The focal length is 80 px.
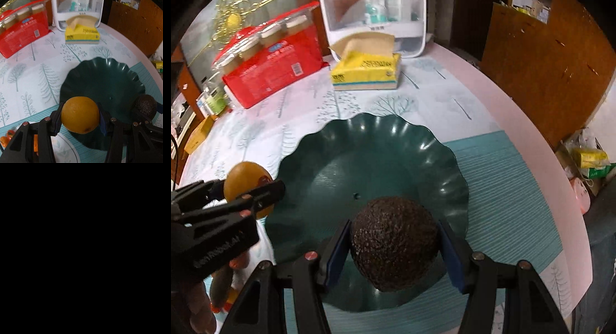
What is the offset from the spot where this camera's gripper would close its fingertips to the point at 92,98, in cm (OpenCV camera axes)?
(2.9, 0.0, 4.8)

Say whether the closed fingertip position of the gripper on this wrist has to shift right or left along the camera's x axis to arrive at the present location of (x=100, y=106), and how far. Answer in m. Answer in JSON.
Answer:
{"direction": "right", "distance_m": 0.029}

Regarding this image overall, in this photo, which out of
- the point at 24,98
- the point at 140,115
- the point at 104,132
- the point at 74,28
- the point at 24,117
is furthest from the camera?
the point at 74,28

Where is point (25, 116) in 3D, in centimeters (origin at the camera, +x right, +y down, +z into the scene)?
(-14.5, 9.0, 14.6)

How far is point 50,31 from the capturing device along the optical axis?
1.121 feet

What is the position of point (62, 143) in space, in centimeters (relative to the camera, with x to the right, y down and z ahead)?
(-4.2, 13.9, 12.7)

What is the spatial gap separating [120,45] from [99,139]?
385 mm

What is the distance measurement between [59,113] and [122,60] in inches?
10.84

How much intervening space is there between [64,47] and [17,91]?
0.741 ft

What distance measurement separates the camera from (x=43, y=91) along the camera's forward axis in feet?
0.61

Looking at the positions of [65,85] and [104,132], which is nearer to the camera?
[104,132]

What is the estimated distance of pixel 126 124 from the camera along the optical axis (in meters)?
0.06

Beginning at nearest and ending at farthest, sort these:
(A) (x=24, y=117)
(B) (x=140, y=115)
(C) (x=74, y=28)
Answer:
(B) (x=140, y=115) → (A) (x=24, y=117) → (C) (x=74, y=28)

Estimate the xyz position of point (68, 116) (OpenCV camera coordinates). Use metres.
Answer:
(-0.014, 0.039, 0.080)

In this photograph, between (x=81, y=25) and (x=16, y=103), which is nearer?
(x=16, y=103)

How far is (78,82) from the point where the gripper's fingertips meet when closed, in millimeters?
69

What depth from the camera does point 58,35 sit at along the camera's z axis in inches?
12.65

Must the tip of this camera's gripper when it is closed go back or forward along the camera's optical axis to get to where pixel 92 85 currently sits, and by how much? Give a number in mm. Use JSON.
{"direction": "forward", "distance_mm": 65}

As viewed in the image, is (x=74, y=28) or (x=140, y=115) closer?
(x=140, y=115)

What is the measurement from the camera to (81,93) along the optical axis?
180 millimetres

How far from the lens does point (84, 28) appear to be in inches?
9.63

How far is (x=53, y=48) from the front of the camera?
26.5 cm

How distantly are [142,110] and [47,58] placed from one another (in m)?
0.29

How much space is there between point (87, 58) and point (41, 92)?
0.569 ft

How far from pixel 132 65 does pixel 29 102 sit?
36.9 cm

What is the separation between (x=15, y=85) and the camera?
0.18m

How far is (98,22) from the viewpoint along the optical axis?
34.9cm
